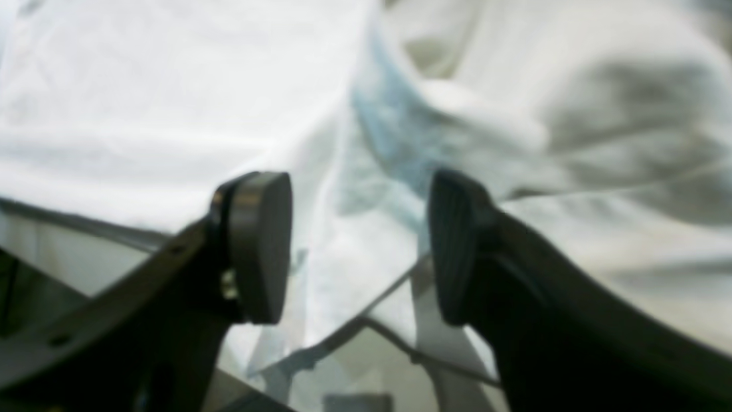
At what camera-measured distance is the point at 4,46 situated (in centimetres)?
40.6

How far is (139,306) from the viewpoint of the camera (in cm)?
6.1

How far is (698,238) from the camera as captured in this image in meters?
0.120

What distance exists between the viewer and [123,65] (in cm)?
28.8

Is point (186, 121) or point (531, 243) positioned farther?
point (186, 121)

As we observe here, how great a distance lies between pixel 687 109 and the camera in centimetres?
11.6

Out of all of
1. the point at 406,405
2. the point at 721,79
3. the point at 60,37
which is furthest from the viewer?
the point at 60,37

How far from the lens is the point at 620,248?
13.0cm

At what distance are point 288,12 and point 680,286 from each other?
22.4cm

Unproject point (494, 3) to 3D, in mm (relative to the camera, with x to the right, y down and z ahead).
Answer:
(50, -79, 146)

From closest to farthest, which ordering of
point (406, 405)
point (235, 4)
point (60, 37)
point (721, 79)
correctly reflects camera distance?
point (721, 79)
point (406, 405)
point (235, 4)
point (60, 37)

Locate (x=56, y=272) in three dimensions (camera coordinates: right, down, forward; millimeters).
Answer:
(-290, 62, 330)

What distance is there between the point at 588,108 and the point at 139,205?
0.269m

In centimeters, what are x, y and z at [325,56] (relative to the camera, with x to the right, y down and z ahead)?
(-2.2, -8.1, 19.9)

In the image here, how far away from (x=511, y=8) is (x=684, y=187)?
0.089 meters

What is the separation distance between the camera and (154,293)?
0.211 ft

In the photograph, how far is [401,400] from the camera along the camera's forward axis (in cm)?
16.6

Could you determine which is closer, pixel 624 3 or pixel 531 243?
pixel 531 243

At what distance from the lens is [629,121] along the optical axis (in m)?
0.124

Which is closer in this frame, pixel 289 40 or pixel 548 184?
pixel 548 184

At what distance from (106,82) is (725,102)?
1.237ft

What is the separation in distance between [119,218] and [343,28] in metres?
0.205

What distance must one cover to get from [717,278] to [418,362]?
111 mm
